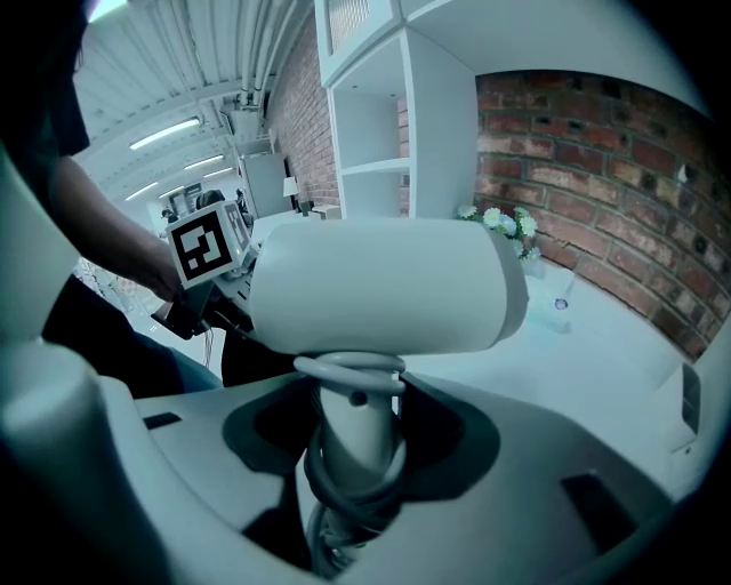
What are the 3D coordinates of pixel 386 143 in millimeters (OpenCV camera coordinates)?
(70, -456, 449)

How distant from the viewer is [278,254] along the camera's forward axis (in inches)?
2.57

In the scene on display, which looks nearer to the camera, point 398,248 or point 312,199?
point 398,248

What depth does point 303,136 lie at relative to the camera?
1220 mm

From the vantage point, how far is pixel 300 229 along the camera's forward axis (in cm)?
7.0

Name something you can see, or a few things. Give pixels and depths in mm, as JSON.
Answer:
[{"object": "white hair dryer", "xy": [377, 287], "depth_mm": 62}]

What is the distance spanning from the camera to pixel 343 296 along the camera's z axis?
0.063 meters

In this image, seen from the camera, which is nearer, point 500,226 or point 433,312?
point 433,312

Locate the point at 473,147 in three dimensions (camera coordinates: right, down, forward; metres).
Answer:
(0.247, -0.316, 0.288)

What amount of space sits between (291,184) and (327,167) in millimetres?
544

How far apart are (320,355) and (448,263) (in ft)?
0.214

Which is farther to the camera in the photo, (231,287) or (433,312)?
(231,287)

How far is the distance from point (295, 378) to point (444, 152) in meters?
0.387

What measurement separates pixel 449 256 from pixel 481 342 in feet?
0.131

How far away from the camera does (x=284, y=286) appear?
0.063 metres

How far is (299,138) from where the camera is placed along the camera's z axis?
51.20 inches

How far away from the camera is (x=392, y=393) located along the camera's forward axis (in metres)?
0.070

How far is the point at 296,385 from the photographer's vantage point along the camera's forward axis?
0.066 metres
